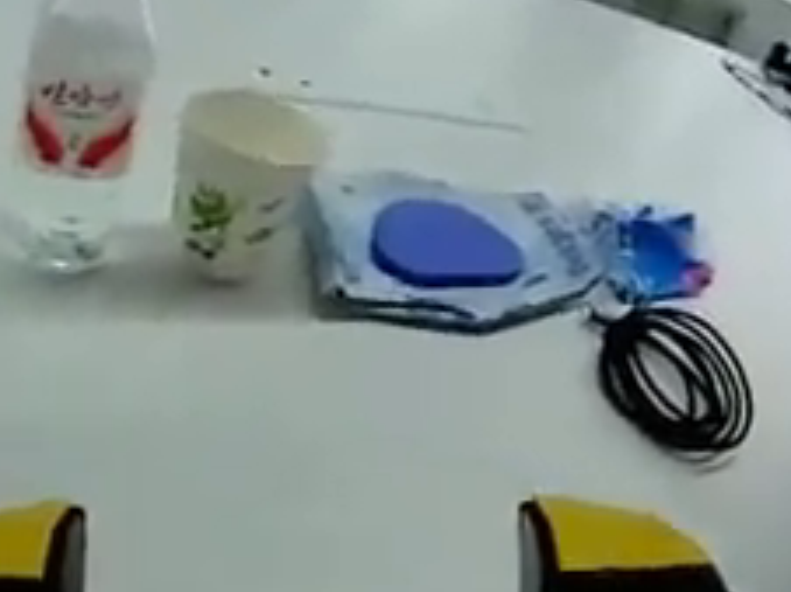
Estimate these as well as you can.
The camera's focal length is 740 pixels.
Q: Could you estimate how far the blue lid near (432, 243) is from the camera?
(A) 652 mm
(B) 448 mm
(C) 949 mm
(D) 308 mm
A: B
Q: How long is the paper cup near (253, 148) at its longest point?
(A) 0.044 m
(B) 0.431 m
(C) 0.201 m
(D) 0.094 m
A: D
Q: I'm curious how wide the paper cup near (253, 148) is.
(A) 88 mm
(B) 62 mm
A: B
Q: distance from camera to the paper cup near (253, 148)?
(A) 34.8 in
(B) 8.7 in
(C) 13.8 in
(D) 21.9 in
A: C
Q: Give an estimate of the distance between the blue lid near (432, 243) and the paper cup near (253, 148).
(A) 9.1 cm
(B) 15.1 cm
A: B
